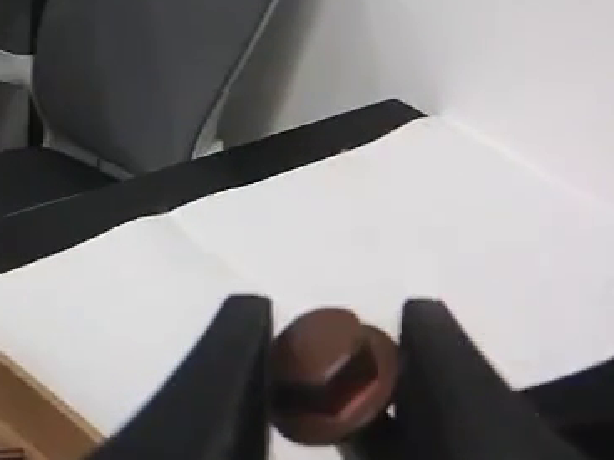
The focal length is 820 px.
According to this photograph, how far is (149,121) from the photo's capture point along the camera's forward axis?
109.5 cm

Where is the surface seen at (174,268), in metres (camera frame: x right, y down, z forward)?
(-0.103, 0.029, 0.656)

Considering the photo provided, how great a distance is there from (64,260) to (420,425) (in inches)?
22.72

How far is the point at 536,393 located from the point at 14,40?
1.351 metres

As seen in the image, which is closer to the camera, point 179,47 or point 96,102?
point 179,47

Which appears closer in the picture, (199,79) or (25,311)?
(25,311)

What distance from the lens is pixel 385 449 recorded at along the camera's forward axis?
117 mm

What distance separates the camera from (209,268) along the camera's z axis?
66.2 cm

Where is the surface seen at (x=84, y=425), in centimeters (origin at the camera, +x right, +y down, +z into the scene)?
(-12.1, 10.5, 47.2)

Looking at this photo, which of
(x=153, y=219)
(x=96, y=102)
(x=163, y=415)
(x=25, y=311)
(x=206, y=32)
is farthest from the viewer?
(x=96, y=102)

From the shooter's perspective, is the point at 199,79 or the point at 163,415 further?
the point at 199,79

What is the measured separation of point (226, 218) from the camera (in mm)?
721

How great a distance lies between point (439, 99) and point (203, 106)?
0.946 feet

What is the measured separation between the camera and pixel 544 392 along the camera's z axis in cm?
14.1

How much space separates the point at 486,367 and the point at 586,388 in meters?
0.052

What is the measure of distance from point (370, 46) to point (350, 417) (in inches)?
36.44

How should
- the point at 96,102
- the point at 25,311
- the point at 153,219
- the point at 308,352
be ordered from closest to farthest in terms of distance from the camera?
the point at 308,352
the point at 25,311
the point at 153,219
the point at 96,102

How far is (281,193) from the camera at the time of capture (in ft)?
2.515

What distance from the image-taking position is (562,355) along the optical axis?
25.12 inches

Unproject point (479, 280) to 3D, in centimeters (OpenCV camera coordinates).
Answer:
(14.5, 4.2, 70.3)

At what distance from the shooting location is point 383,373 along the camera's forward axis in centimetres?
11.3

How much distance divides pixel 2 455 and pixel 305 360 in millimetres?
418

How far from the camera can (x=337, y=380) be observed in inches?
4.26
